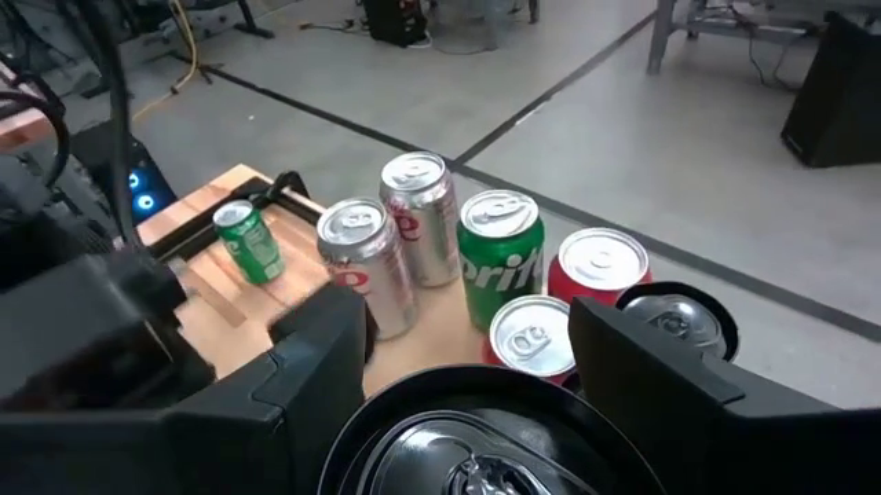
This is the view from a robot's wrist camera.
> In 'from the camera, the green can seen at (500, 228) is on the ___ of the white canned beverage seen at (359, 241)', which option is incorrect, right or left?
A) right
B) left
B
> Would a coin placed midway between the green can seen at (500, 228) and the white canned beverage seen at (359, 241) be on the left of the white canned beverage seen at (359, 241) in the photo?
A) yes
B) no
B
